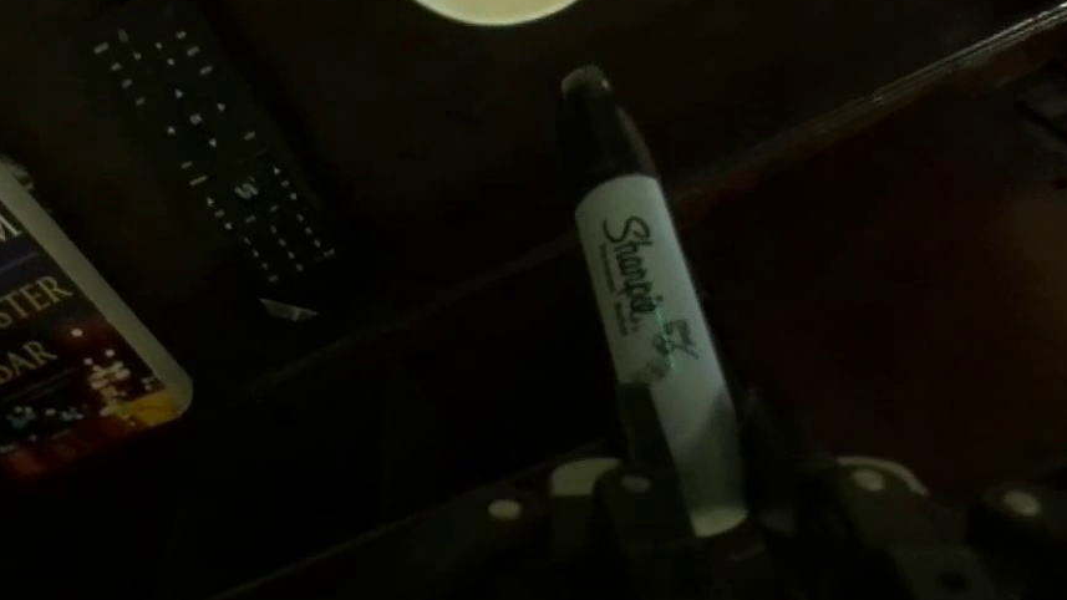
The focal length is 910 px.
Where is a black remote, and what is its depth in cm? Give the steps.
Position in the image: (194, 113)
Edge pixels: (124, 1), (315, 306)
Size in the image = sqrt((315 - 124)**2 + (306 - 1)**2) = 360 px
True size ~ 15.4 cm
Distance = focal length * true size / size in the image = 910 * 15.4 / 360 = 38.9 cm
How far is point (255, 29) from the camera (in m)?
0.398
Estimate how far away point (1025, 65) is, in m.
0.444
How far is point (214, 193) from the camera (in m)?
0.405
